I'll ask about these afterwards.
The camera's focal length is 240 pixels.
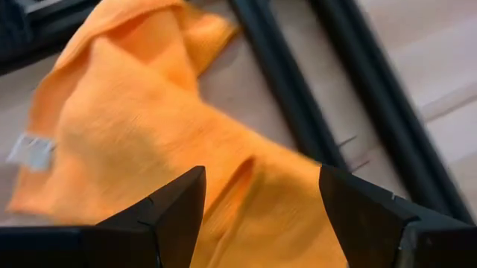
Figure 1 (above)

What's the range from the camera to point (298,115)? 15.0 centimetres
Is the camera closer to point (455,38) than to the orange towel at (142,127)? no
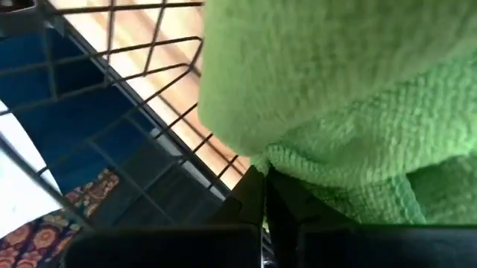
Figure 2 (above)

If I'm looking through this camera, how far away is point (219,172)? 26.7 centimetres
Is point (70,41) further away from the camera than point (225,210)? yes
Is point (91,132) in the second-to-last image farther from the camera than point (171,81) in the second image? no
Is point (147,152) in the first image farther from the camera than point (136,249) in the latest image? yes
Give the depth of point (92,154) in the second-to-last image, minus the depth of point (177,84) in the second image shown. -7.9 centimetres
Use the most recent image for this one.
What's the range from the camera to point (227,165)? 25.2 centimetres
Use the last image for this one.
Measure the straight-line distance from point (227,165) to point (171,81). 10.0 centimetres
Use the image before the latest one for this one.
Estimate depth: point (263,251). 13.6 centimetres
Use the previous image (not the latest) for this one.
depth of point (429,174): 14.6 centimetres
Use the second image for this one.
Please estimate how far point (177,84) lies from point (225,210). 17.6 centimetres
